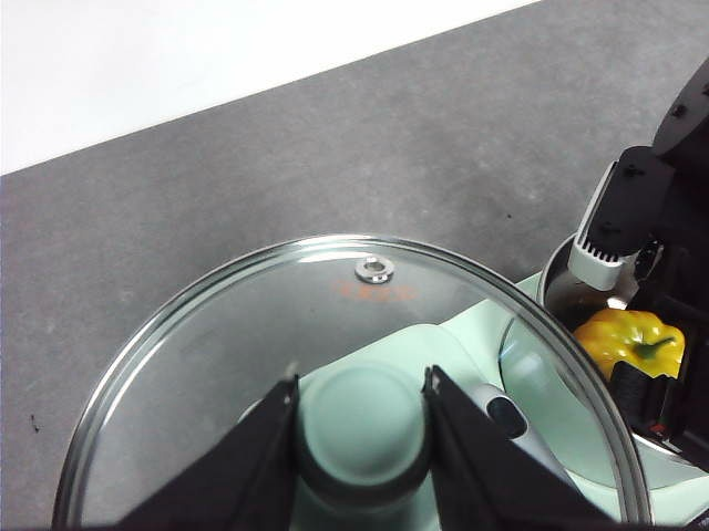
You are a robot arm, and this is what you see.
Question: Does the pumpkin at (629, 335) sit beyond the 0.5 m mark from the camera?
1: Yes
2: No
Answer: 2: No

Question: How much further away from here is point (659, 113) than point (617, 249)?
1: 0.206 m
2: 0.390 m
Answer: 2: 0.390 m

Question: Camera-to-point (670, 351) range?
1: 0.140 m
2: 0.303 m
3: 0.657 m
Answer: 2: 0.303 m

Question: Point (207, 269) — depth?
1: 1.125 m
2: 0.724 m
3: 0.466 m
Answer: 3: 0.466 m

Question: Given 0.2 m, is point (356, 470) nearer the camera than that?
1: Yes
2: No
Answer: 1: Yes

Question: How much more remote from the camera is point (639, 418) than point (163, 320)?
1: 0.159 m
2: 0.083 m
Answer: 2: 0.083 m

